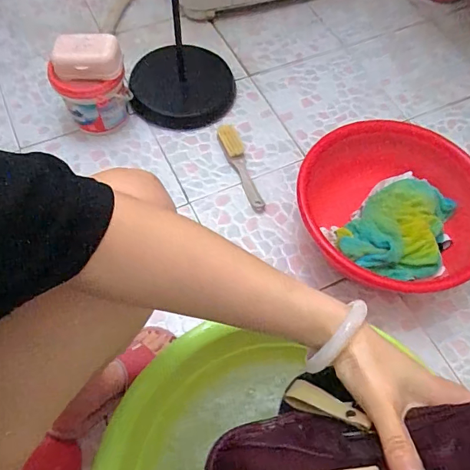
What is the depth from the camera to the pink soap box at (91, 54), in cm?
88.3
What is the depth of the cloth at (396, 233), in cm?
84.4
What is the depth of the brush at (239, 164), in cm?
95.9
